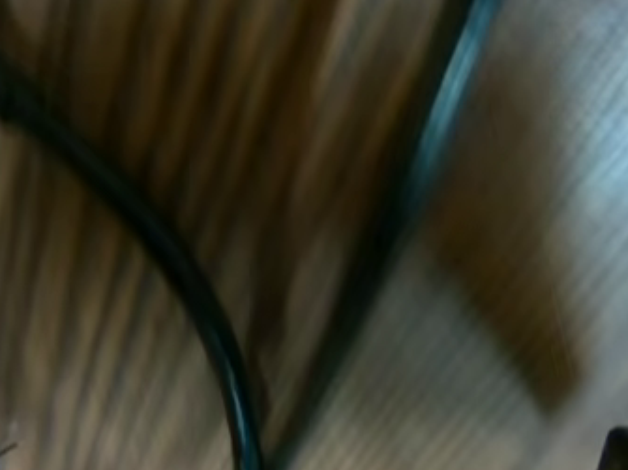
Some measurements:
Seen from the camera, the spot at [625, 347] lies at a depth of 9.6 centimetres.
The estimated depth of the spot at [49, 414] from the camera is 10.4 centimetres.
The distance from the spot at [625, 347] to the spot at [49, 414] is 9.6 centimetres.
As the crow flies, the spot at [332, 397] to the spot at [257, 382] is 1.3 centimetres.
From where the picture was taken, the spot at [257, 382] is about 10.0 centimetres away.
